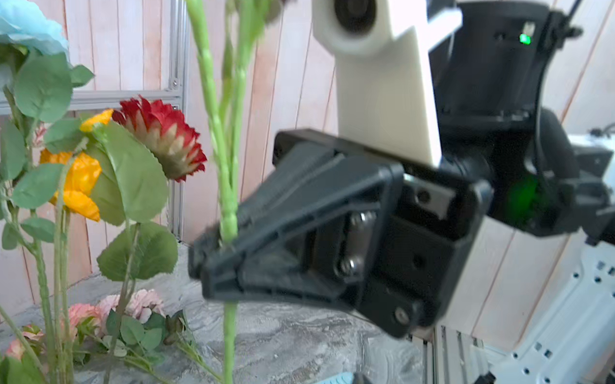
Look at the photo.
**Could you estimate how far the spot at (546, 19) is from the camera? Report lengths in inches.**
~7.1 in

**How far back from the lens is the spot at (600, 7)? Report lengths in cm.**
~58.0 cm

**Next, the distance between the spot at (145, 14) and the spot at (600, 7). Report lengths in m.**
~0.795 m

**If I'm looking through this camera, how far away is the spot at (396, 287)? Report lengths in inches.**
~5.6 in

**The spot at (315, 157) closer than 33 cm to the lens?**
Yes

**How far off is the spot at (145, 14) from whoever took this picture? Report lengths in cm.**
~67.8 cm

